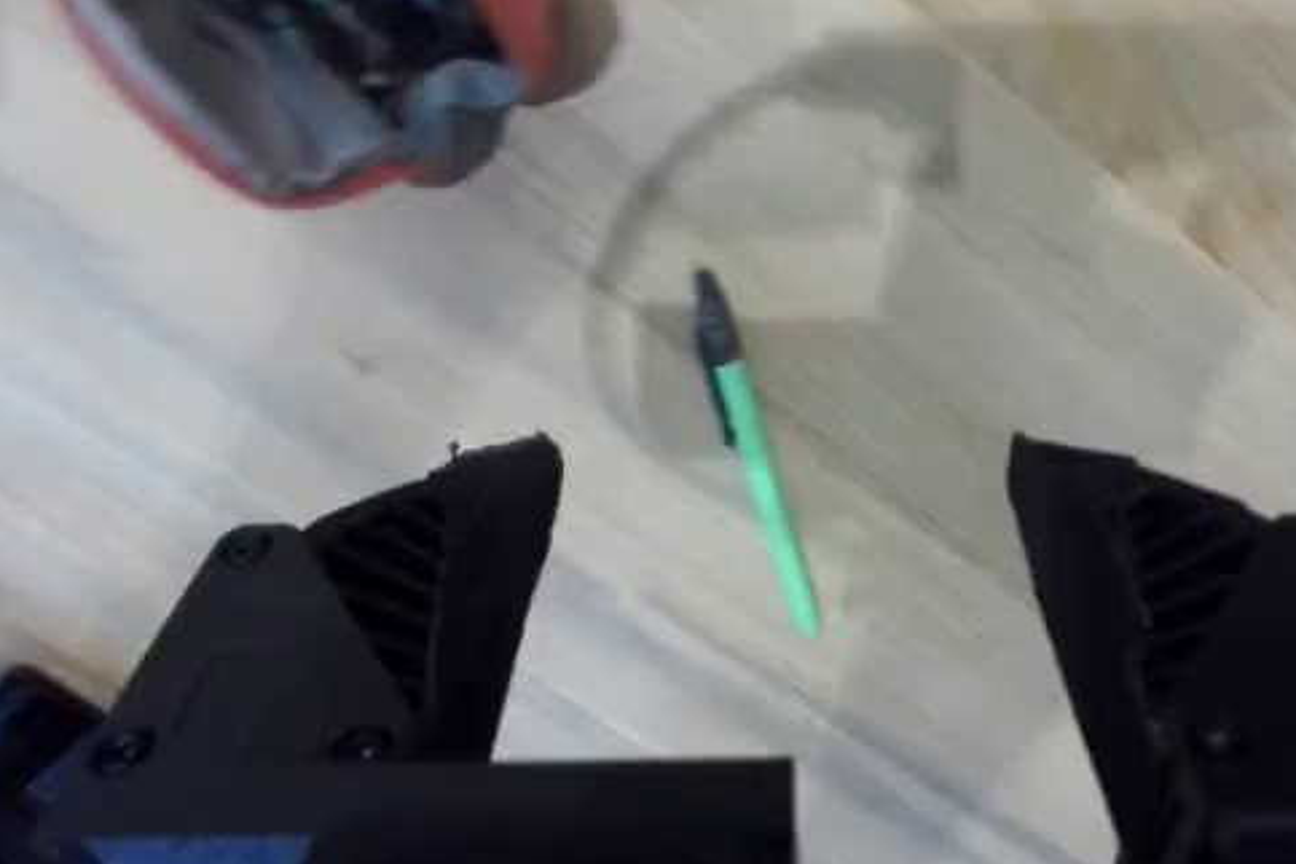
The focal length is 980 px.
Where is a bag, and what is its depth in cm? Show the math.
Pixel: (312, 52)
Edge pixels: (103, 69), (602, 69)
Apparent size = 602 − 103 = 499 px
Real size ≈ 13.8 cm
Distance from the camera = focal length × real size ÷ apparent size = 980 × 13.8 ÷ 499 = 27.1 cm
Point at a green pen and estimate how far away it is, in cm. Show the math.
Pixel: (755, 462)
Edge pixels: (696, 273), (805, 638)
Apparent size = √((805 − 696)² + (638 − 273)²) = 381 px
Real size ≈ 14.6 cm
Distance from the camera = focal length × real size ÷ apparent size = 980 × 14.6 ÷ 381 = 37.6 cm
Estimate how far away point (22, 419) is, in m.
0.369
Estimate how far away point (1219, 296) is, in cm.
33.3
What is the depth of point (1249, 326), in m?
0.336
